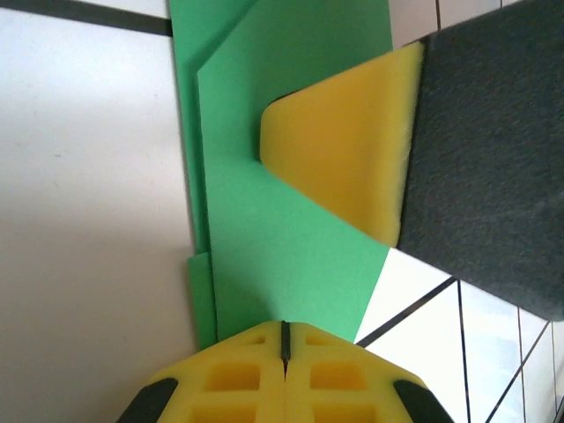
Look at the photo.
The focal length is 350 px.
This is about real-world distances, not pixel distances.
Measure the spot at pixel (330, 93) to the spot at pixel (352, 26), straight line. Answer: 7 centimetres
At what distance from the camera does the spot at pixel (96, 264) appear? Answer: 7 centimetres
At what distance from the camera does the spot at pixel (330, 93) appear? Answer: 7 centimetres
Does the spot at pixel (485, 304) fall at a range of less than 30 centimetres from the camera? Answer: yes
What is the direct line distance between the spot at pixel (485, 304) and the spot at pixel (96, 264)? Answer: 22 centimetres
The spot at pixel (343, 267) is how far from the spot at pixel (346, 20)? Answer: 8 centimetres
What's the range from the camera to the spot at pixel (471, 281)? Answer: 6 centimetres
